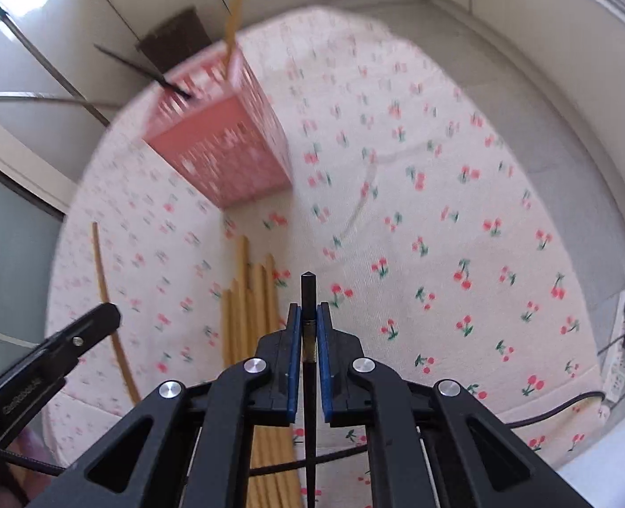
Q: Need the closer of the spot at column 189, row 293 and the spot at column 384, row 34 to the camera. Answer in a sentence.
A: Looking at the spot at column 189, row 293 and the spot at column 384, row 34, the camera sits closer to the spot at column 189, row 293.
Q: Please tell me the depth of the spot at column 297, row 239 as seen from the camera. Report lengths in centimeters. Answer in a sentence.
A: From the viewpoint of this photo, the spot at column 297, row 239 is 19.6 centimetres away.
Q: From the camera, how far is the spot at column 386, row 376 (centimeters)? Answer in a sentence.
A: Looking through the camera, the spot at column 386, row 376 is about 7.0 centimetres away.
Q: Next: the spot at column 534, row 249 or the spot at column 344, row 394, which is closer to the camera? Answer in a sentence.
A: For the spot at column 534, row 249 versus the spot at column 344, row 394, closer to the camera is the spot at column 344, row 394.
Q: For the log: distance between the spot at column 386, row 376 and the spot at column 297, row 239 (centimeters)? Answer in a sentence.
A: The vector from the spot at column 386, row 376 to the spot at column 297, row 239 has a length of 13.8 centimetres.
